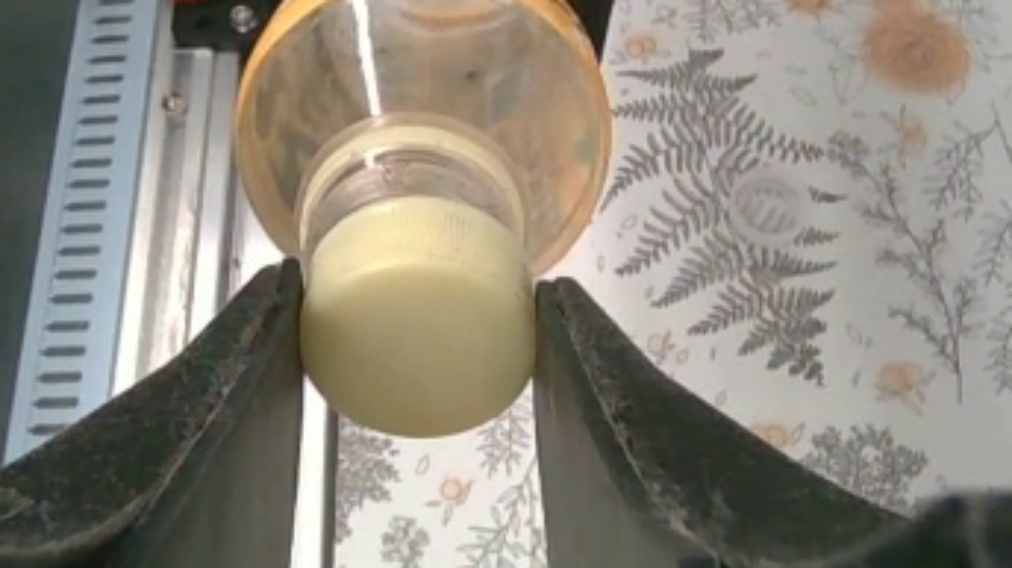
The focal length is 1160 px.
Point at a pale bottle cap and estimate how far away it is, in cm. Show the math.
Position in the image: (419, 286)
Edge pixels: (417, 195), (417, 437)
Size in pixels = 437 − 195 = 242 px
Real size ≈ 3.0 cm
Depth = focal length × real size / size in pixels = 1160 × 3.0 / 242 = 14.4 cm
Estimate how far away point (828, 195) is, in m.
0.49
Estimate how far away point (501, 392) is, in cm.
14.0
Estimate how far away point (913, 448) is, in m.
0.43
